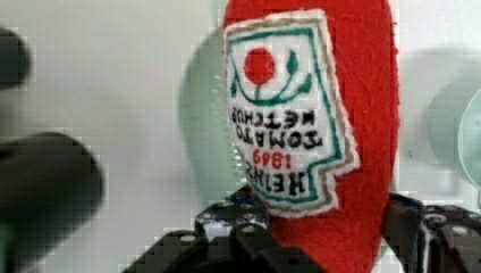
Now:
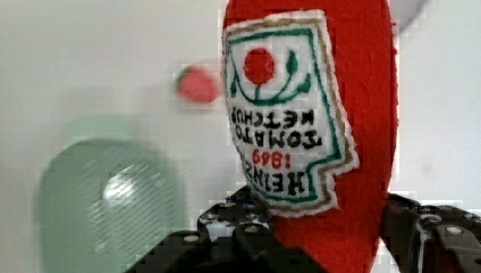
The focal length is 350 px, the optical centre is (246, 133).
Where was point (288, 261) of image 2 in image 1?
on the gripper
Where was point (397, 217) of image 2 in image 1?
on the gripper
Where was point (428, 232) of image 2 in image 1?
on the gripper
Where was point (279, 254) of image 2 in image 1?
on the gripper
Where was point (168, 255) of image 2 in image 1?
on the gripper
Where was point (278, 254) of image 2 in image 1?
on the gripper
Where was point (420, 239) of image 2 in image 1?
on the gripper
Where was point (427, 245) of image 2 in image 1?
on the gripper
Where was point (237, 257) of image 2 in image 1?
on the gripper
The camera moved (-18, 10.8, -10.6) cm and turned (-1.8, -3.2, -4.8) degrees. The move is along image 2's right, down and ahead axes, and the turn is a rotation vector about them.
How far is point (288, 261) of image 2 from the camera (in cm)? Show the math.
In image 1: it moves with the camera, so can't triangulate
Estimated depth ≈ 8.4 cm
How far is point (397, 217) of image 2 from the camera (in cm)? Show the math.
In image 1: it moves with the camera, so can't triangulate
Estimated depth ≈ 13.7 cm
